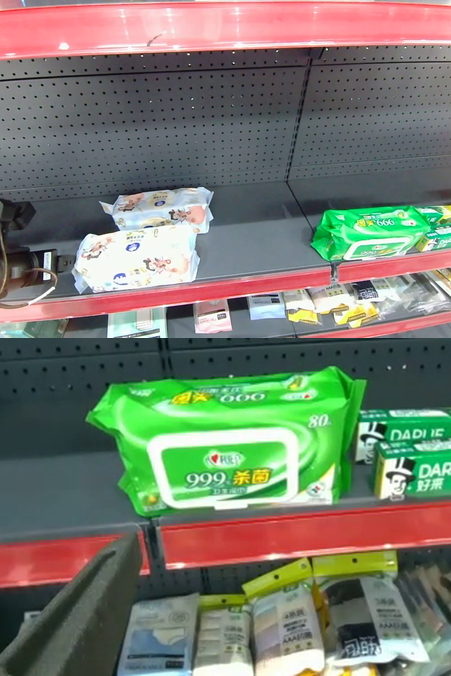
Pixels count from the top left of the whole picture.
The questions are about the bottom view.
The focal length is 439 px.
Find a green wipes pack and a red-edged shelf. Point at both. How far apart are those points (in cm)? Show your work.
Green wipes pack: pixel (228, 444), depth ≈ 34.9 cm
Red-edged shelf: pixel (8, 564), depth ≈ 40.5 cm
Offset across the image ≈ 23.0 cm
Depth offset = 40.5 − 34.9 = 5.6 cm
Total distance = √(offset across the image² + depth offset²) = √(23.0² + 5.6²) = 23.7 cm
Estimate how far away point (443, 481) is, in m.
0.424
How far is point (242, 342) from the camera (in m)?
0.578
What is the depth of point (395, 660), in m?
0.865
